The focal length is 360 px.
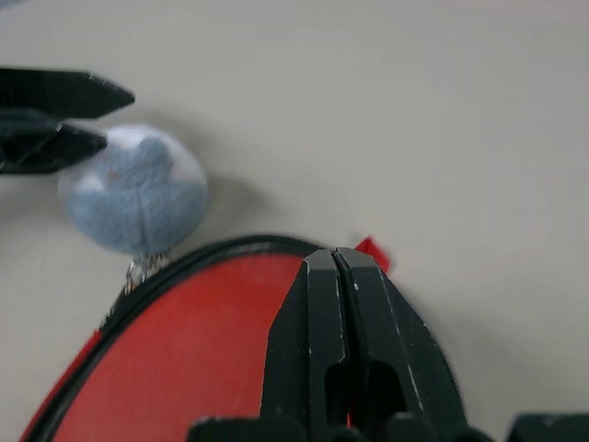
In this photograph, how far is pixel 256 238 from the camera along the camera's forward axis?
0.214 m

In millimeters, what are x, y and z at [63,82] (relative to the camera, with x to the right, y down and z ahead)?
(-139, -85, 218)

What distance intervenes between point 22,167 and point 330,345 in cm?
17.9

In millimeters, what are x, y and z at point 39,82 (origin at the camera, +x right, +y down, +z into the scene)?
(-152, -84, 216)

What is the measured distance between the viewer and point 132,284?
0.215 meters

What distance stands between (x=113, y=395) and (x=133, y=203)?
9.6 centimetres

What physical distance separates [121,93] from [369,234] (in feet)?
0.585

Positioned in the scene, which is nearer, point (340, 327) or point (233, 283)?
point (340, 327)

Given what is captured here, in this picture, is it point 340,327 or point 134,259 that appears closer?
point 340,327

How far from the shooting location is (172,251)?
226 mm

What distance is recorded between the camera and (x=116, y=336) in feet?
0.621

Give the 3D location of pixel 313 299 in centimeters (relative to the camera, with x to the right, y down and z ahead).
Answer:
(0.4, 1.5, 7.1)

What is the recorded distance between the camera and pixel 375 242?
21.4 cm

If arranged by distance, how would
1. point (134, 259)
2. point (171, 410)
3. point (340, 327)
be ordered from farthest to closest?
1. point (134, 259)
2. point (171, 410)
3. point (340, 327)

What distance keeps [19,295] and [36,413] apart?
0.076m

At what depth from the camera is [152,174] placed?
0.645 feet

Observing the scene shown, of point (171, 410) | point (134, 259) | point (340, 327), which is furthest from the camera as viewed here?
point (134, 259)

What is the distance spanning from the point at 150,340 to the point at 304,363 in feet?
0.498

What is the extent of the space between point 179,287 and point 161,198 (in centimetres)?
5.1

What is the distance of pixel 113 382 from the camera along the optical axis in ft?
0.576

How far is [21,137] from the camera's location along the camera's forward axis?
162 mm

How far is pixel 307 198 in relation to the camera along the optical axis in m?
0.241

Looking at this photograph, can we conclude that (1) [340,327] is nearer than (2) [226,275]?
Yes
